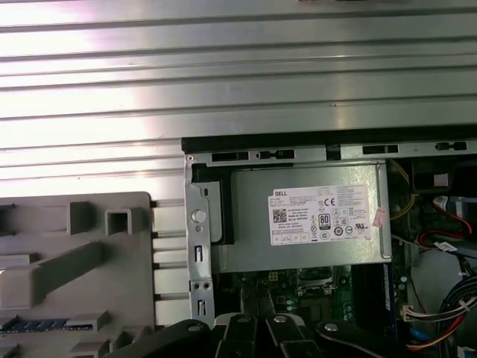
I'd like to know the width of the power supply. Tell me briefly.
Close to 7.7 cm.
What's the real length of the power supply, longest dimension? Tell me briefly.
close to 11.2 cm
Depth reading at the power supply? Tell me briefly.
Roughly 22.4 cm.
Let me know the depth of the holder. Tell me briefly.
Depth: 30.9 cm.
